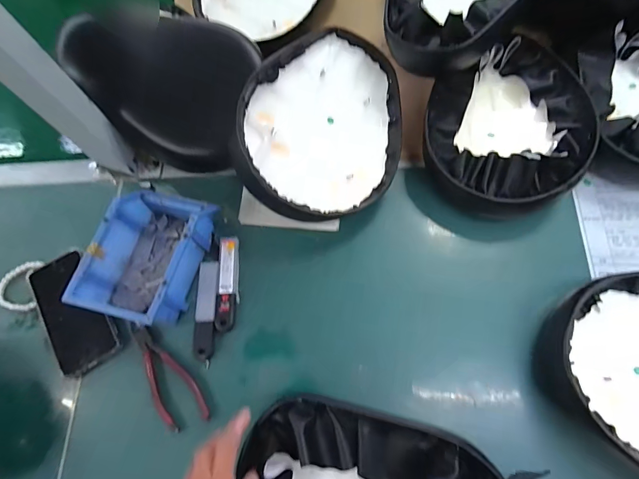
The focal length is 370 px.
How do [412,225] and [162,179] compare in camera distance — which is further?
[162,179]

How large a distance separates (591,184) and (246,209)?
512 millimetres

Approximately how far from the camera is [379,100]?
538mm

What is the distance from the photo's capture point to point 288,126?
489 mm

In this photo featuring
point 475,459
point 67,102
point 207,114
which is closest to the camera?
point 475,459

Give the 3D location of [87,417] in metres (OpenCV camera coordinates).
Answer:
(-0.343, 0.264, 0.566)

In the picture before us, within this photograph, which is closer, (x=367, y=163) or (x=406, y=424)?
(x=406, y=424)

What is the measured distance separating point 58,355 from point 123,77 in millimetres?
377

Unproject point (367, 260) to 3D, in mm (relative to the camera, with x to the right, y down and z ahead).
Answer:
(71, 31, 534)

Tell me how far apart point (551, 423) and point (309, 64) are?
541 mm

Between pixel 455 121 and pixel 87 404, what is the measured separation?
2.214ft

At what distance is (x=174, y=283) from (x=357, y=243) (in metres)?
0.251

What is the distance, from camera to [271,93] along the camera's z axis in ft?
1.566

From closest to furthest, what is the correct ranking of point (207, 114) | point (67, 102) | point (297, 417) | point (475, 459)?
point (475, 459), point (297, 417), point (67, 102), point (207, 114)

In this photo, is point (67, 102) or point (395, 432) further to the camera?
point (67, 102)

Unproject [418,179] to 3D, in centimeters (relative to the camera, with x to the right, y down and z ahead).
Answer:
(14.9, -8.9, 53.9)

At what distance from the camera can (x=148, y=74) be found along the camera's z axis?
0.520 meters

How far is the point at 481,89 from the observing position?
52.9 cm

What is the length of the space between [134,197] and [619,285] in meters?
0.630

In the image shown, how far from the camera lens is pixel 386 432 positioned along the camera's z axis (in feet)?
1.192

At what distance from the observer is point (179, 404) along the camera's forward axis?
466mm

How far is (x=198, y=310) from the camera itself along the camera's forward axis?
497mm

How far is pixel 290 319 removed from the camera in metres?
0.506
